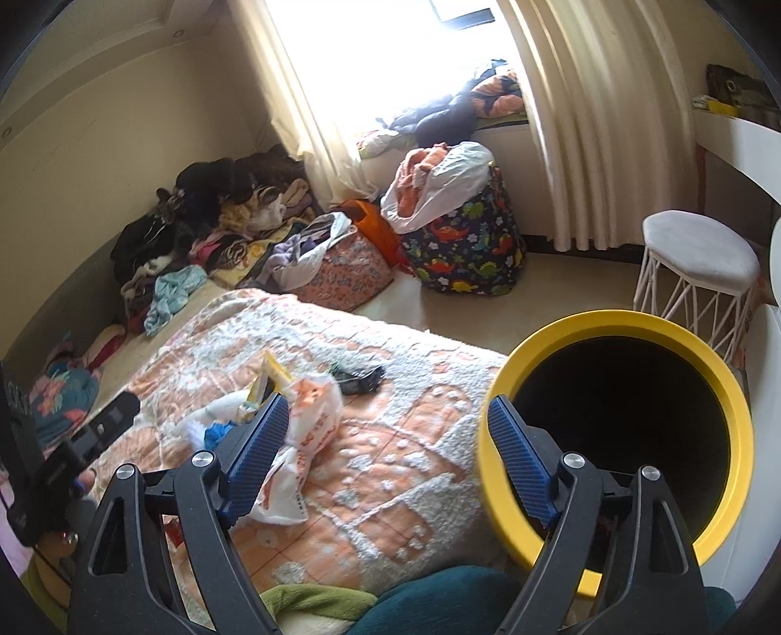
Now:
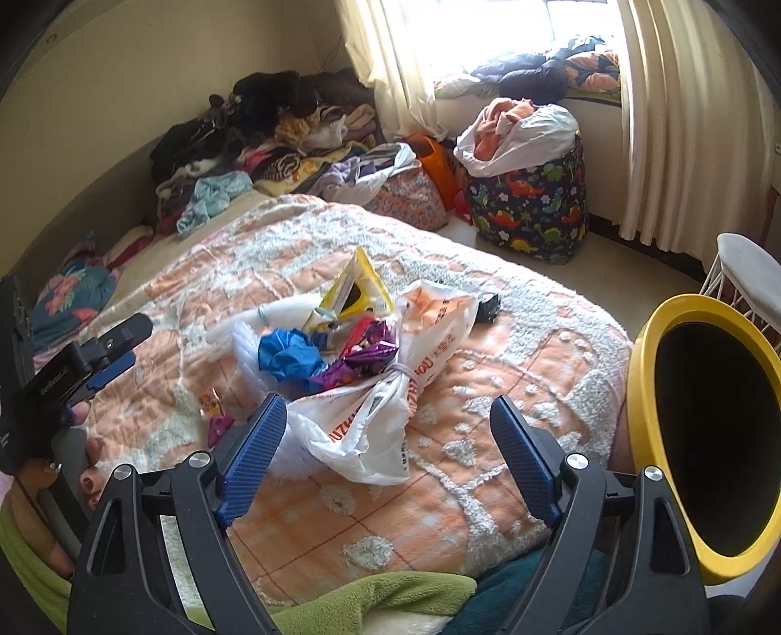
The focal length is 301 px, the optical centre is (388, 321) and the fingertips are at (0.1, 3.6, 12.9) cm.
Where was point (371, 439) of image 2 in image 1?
[271, 494]
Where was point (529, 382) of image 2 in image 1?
[401, 437]
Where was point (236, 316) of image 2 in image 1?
[193, 413]
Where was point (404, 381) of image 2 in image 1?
[293, 452]
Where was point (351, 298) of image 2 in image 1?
[268, 390]
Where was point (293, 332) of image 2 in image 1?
[228, 423]
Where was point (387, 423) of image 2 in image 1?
[283, 483]
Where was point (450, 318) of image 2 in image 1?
[321, 401]
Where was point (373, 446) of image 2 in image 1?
[273, 498]
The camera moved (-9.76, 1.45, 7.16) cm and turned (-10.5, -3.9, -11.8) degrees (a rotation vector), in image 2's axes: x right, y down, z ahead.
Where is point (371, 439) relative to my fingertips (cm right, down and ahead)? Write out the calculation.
Match in image 1: (271, 494)
Lens distortion: too large to triangulate
Depth by eye ≈ 16.5 cm
Right of the camera ≈ -1.0 cm
Down from the camera ≈ 6.9 cm
From the fingertips = (right, down, depth) - fingertips = (-1.0, 6.9, 16.5) - (0.1, 3.6, 12.9) = (-1.1, 3.3, 3.6) cm
Between the fingers? no
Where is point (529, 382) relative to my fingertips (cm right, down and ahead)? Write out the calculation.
Match in image 1: (401, 437)
Lens distortion: too large to triangulate
Depth by eye ≈ 21.5 cm
Right of the camera ≈ 11.2 cm
Down from the camera ≈ 4.8 cm
From the fingertips = (right, down, depth) - fingertips = (11.2, 4.8, 21.5) - (0.1, 3.6, 12.9) = (11.1, 1.2, 8.6) cm
Between the fingers? no
